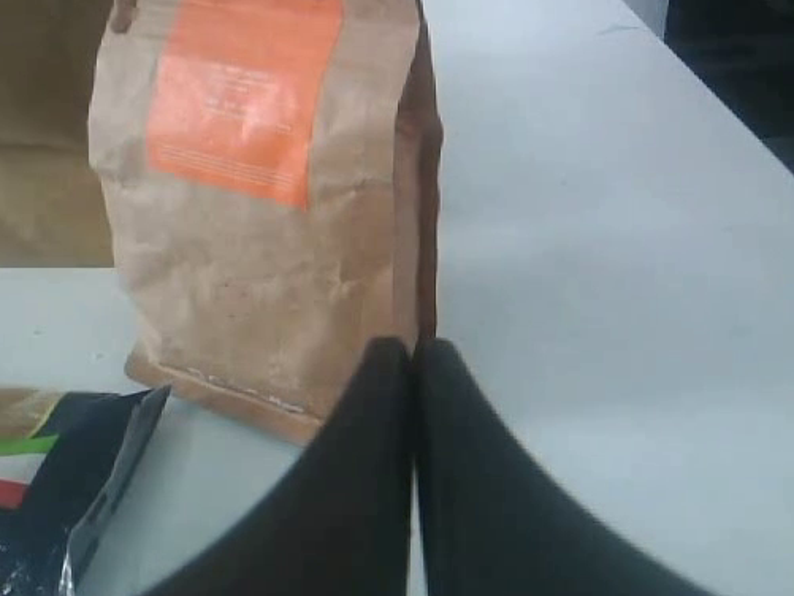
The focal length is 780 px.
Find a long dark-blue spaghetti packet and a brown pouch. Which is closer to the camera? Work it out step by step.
Long dark-blue spaghetti packet: at (13, 477), depth ≈ 29.6 cm
Brown pouch: at (267, 127), depth ≈ 26.5 cm
Comparison: 26.5 < 29.6
Closer: brown pouch
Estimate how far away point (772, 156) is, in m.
0.45
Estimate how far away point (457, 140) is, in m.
0.49
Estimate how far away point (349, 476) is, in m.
0.08
